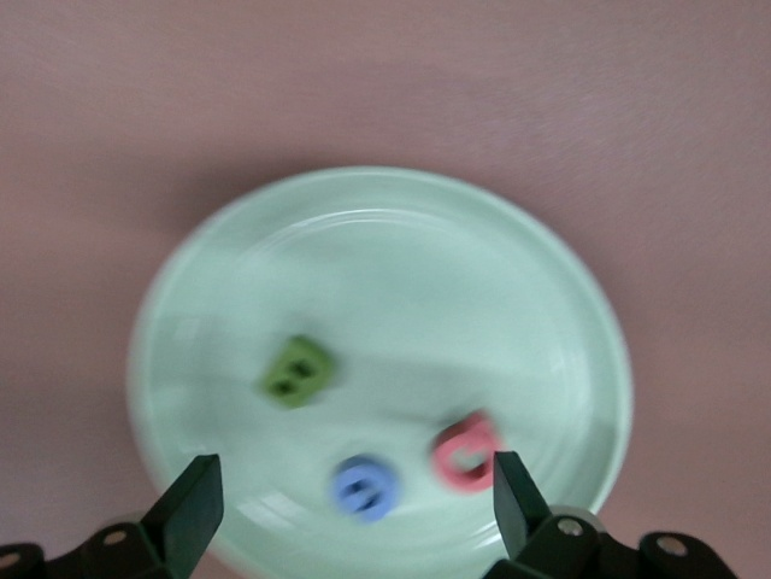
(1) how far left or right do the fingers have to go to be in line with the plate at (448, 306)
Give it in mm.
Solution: right 36 mm
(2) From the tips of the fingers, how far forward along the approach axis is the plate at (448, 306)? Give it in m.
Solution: 0.037 m
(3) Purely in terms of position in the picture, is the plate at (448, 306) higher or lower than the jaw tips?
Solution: higher
